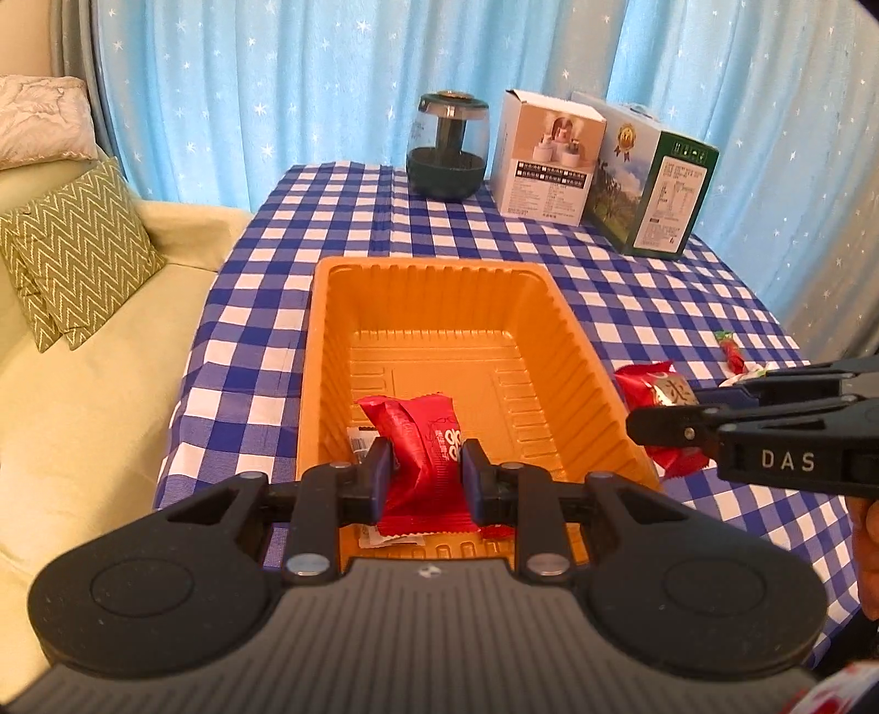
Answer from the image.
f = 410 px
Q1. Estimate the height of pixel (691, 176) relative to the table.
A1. 150 mm

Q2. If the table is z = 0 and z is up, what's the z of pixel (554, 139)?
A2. 132 mm

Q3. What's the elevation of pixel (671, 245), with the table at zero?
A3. 30 mm

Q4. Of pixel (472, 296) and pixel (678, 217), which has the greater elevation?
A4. pixel (678, 217)

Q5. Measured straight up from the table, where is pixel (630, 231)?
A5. 40 mm

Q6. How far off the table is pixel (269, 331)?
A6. 0 mm

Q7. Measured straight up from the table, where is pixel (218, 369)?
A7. 0 mm

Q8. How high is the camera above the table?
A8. 258 mm

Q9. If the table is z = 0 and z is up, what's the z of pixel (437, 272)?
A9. 55 mm

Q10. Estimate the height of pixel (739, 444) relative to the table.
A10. 171 mm

